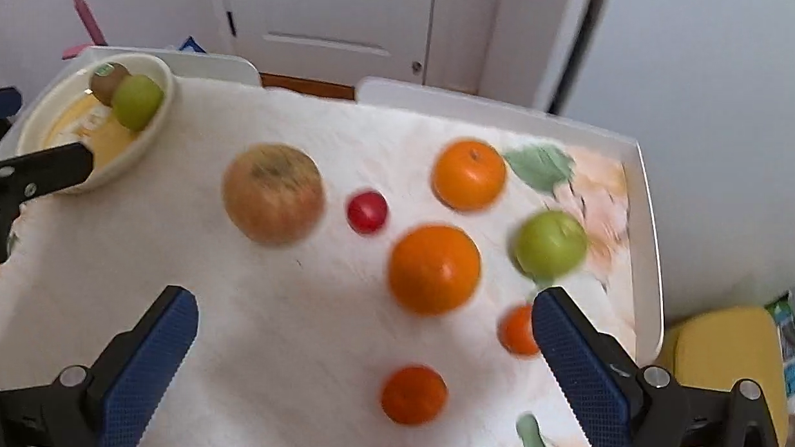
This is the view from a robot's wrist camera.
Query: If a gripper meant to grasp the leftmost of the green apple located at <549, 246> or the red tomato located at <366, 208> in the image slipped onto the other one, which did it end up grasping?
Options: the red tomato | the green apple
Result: the green apple
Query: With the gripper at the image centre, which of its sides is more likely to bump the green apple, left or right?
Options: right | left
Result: right
